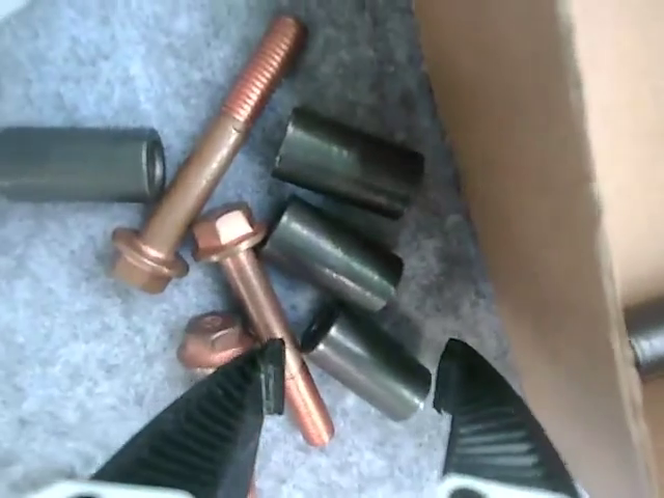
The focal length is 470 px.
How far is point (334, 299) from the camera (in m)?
0.14
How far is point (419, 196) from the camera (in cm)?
13.2
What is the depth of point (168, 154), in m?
0.12
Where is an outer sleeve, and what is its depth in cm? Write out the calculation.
Location: (348, 160)
Opposite edges: (282, 140), (418, 188)
Apparent size = sqrt((418 - 282)**2 + (188 - 140)**2) = 144 px
Real size ~ 3.6 cm
Distance from the camera = focal length * real size / apparent size = 470 * 3.6 / 144 = 11.8 cm
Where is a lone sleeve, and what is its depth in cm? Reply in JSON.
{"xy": [84, 162], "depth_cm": 11.0}
